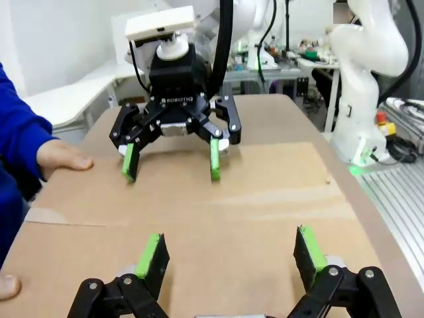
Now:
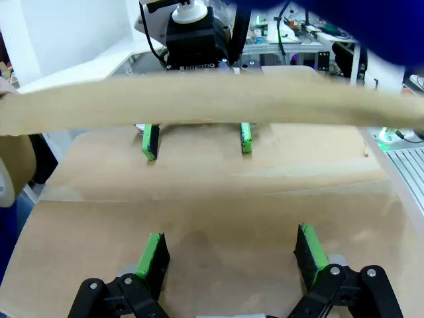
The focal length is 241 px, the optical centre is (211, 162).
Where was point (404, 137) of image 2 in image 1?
[378, 160]
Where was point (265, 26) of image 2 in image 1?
[246, 52]
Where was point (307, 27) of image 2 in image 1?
[287, 53]
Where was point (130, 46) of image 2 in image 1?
[114, 70]
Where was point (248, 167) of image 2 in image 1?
[217, 195]
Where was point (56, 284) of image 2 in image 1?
[43, 297]
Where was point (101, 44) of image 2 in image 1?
[86, 65]
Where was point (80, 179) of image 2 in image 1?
[64, 203]
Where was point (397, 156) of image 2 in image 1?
[371, 179]
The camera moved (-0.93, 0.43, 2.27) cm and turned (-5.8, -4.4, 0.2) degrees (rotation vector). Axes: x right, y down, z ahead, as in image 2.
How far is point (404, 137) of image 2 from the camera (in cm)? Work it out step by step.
Match in image 1: (378, 160)
Lens distortion: too large to triangulate
Estimated depth ≈ 52.9 cm
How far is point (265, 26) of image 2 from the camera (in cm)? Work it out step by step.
Match in image 1: (246, 52)
Lens distortion: too large to triangulate
Estimated depth ≈ 154.5 cm
